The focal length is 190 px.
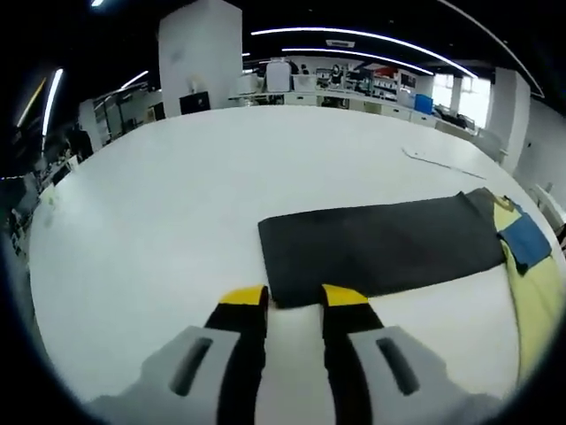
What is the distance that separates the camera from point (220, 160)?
0.32 m

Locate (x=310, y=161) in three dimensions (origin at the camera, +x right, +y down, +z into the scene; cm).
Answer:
(3.2, -7.7, 30.4)

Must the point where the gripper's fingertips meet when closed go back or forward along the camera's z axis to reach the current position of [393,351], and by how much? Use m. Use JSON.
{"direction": "back", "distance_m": 0.077}

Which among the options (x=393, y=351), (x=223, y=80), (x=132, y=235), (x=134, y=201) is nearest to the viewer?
(x=393, y=351)

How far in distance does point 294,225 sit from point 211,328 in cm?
12.8

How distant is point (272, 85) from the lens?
1.87 meters

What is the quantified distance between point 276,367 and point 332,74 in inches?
248.85

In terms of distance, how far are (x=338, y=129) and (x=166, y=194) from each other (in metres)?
0.45

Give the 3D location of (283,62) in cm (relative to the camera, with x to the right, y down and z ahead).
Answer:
(-9.7, -171.7, 171.3)

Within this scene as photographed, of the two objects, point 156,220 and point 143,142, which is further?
point 143,142

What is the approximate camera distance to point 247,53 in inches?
179.75

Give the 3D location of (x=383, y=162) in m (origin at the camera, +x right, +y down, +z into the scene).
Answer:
(0.172, -0.085, 0.313)

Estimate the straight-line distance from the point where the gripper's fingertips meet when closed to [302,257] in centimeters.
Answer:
2.9

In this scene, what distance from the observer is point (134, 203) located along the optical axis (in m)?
0.22

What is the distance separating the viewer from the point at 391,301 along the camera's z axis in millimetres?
116

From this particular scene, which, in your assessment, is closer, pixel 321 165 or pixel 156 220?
pixel 156 220

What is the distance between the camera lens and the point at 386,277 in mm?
130

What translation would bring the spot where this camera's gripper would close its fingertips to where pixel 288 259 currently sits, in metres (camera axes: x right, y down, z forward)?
(0.000, -0.009, 0.023)

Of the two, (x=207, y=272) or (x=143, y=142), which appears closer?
(x=207, y=272)

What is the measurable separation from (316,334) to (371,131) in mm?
555

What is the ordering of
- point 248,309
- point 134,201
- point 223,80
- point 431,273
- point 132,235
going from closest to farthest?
point 248,309
point 431,273
point 132,235
point 134,201
point 223,80

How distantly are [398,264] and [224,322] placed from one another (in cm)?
14.3

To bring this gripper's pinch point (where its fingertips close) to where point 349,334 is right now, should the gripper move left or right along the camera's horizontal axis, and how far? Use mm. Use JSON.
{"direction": "right", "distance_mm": 27}

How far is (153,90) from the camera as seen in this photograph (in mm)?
1808

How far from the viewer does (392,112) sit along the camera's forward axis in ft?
5.84

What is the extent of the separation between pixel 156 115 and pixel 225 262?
3.31 metres

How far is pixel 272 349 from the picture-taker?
0.306ft
